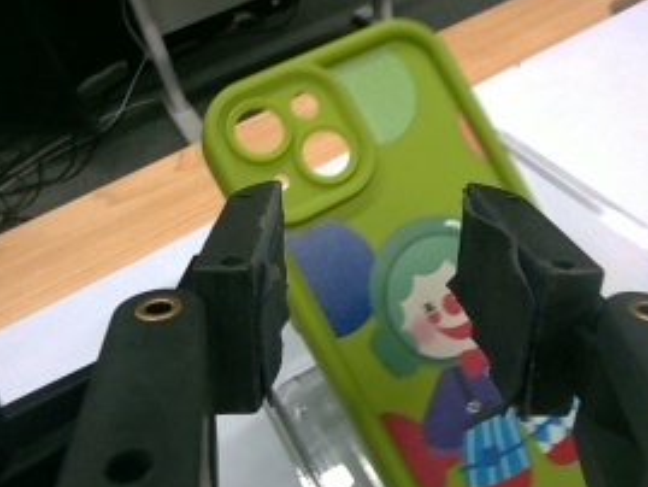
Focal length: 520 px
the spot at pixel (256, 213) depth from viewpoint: 3.8 inches
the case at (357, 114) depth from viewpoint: 5.6 inches
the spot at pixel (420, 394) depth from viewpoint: 5.2 inches
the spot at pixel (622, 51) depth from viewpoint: 12.3 inches
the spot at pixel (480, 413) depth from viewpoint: 5.3 inches
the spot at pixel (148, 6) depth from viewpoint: 56.1 inches
